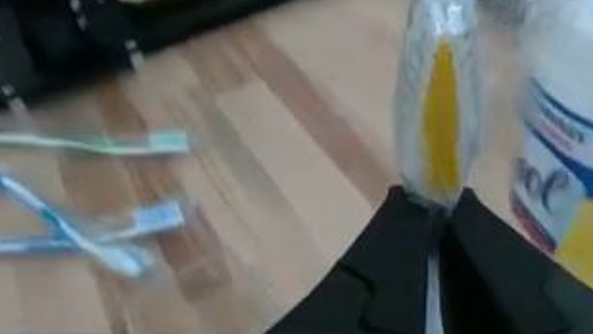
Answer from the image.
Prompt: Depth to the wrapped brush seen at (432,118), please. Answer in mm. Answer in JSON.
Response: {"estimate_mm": 95}

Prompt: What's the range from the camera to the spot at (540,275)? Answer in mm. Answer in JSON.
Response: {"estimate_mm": 71}

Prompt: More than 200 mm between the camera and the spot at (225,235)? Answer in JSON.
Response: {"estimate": true}

